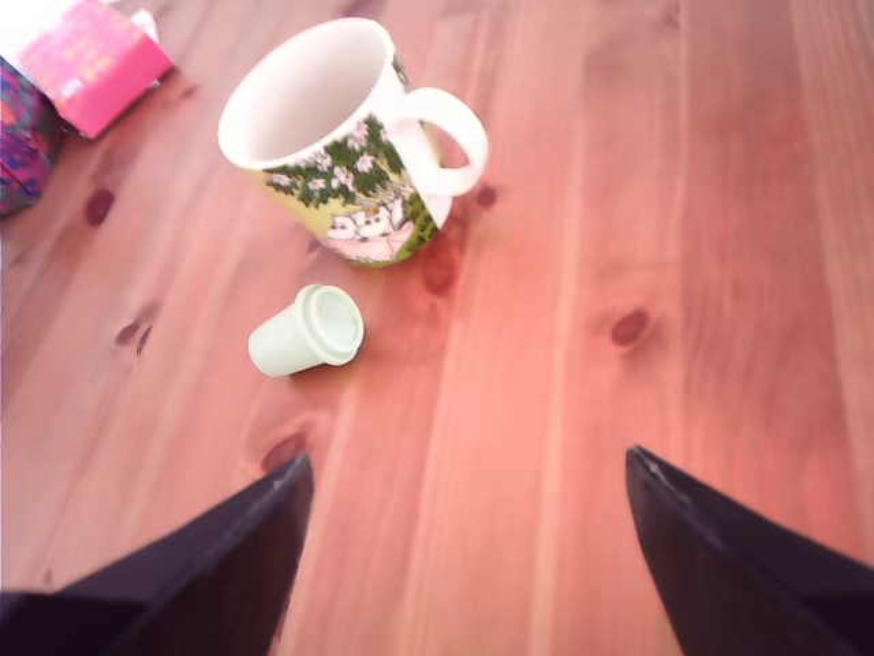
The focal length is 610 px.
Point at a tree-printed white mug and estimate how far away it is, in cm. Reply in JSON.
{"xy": [342, 138], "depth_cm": 23.0}
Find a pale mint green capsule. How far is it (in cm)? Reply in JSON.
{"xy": [305, 331], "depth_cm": 25.6}
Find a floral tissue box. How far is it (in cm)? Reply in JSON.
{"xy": [21, 138], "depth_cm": 47.2}
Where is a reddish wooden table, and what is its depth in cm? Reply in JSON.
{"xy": [710, 205], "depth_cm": 24.2}
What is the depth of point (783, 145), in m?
0.24
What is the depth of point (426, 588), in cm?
21.4
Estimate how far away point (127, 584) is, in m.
0.08
